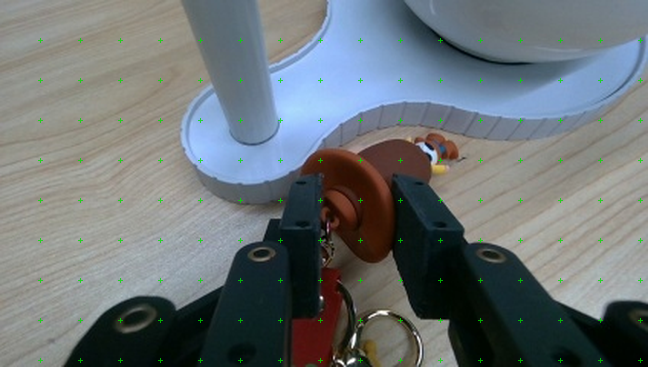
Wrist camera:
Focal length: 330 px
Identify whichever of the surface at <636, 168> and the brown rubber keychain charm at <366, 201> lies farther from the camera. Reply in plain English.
The surface at <636, 168> is further.

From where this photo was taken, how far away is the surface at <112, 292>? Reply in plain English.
118 mm, roughly.

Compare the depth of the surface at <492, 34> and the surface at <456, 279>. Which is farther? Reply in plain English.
The more distant is the surface at <492, 34>.

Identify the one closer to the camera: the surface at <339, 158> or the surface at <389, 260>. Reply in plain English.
The surface at <339, 158> sits closer.

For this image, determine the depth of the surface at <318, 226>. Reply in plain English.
It's 75 mm away.

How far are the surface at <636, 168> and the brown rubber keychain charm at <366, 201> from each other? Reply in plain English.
My estimate is 143 mm.

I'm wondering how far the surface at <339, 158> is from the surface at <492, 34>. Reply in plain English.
I'd say 84 mm.

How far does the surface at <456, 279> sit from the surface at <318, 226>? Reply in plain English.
Roughly 32 mm in a straight line.

